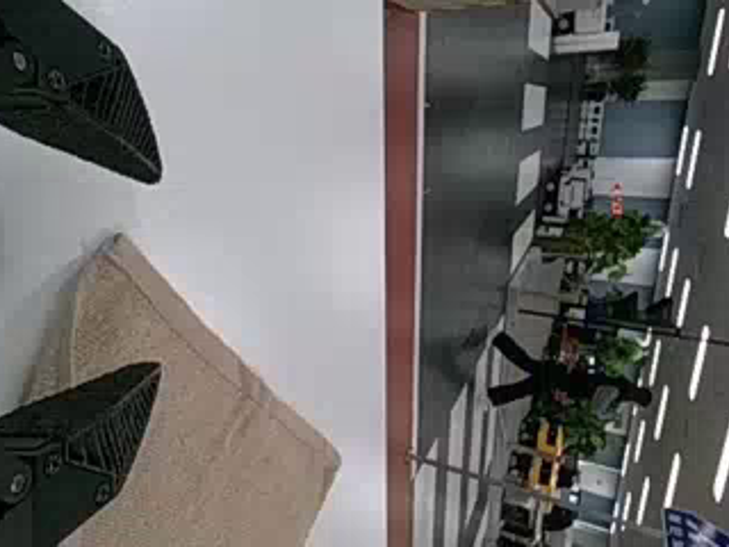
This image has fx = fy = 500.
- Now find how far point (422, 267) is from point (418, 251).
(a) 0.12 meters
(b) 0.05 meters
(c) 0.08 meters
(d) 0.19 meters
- d
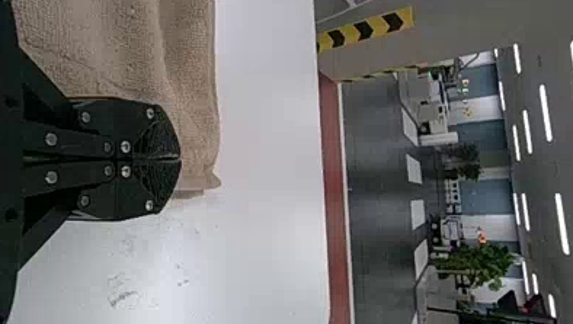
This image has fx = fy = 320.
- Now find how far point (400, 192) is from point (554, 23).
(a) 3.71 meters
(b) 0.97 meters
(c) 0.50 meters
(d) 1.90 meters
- a
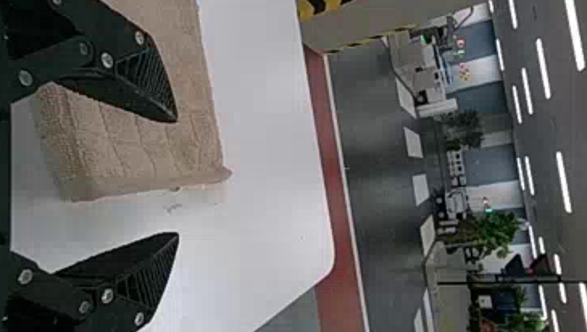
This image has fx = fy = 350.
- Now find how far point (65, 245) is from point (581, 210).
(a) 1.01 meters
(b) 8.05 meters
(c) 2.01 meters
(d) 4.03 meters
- b
